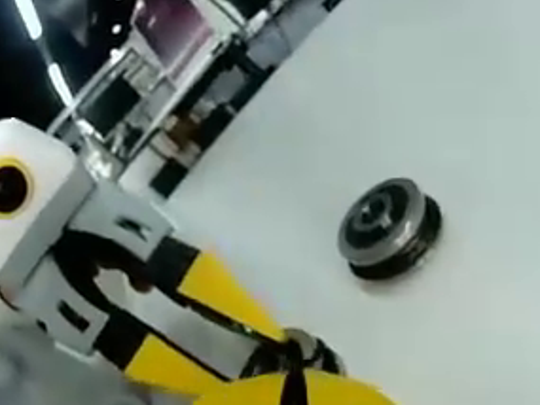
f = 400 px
the wheel @ (393, 229) span across: 1.6 inches
